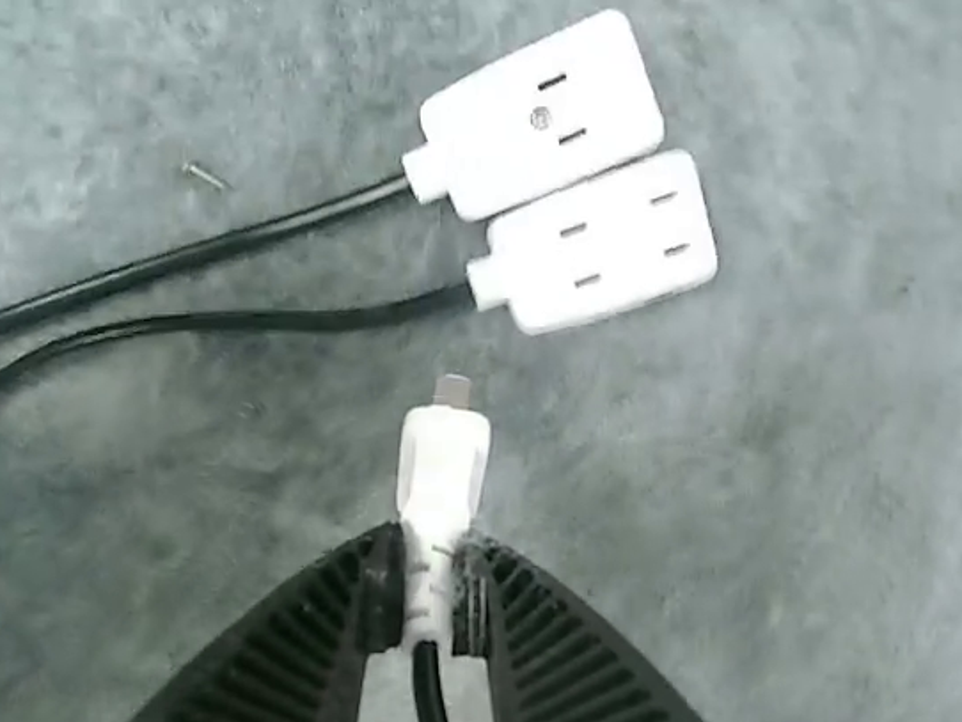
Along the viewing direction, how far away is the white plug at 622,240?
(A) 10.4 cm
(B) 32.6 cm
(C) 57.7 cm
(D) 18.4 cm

D

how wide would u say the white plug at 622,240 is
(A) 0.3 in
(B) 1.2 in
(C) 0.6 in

B

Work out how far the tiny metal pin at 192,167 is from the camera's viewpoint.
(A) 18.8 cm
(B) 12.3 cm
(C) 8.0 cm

A

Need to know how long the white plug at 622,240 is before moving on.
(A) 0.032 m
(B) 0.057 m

B

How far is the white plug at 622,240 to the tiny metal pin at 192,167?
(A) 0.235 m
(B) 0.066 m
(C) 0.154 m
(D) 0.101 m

D

